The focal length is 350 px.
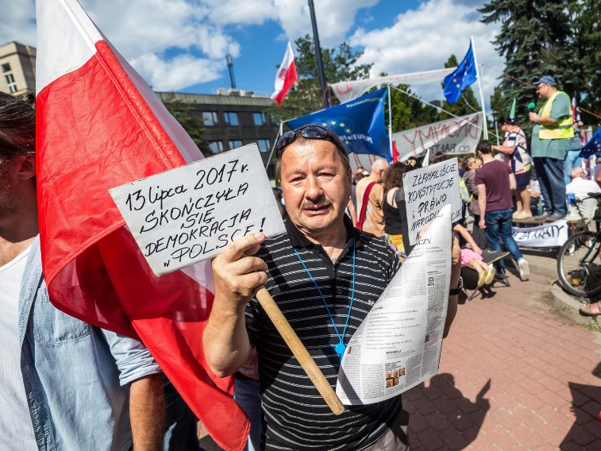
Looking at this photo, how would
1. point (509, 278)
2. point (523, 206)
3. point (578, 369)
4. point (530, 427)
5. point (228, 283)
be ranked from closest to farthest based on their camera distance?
point (228, 283)
point (530, 427)
point (578, 369)
point (509, 278)
point (523, 206)

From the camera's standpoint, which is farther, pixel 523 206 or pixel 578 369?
pixel 523 206

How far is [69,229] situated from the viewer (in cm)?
111

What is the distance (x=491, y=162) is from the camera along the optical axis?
542 centimetres

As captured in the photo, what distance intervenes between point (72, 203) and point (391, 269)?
51.5 inches

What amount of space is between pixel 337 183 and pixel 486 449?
237 centimetres

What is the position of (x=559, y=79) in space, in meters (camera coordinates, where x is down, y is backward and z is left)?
(-8.08, -19.62, -14.25)

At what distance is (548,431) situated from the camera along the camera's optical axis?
257cm

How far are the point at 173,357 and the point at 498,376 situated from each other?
317 cm

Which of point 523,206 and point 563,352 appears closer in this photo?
point 563,352

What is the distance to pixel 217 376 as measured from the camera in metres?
1.32

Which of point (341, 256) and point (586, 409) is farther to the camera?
point (586, 409)

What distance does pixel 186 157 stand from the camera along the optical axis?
4.69ft

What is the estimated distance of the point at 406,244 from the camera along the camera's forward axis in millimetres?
1915

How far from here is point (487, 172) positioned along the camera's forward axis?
5412mm

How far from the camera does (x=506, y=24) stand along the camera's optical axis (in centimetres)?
2202

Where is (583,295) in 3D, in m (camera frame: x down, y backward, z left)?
(0.85, -4.30, -3.40)

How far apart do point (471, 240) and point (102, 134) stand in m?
4.88

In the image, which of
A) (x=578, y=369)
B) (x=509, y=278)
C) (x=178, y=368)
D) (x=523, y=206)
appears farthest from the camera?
(x=523, y=206)

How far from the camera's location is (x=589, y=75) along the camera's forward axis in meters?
24.9

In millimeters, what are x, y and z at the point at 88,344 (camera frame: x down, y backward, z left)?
(461, -1322, 824)

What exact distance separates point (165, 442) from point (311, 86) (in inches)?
881

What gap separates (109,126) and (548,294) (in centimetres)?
563
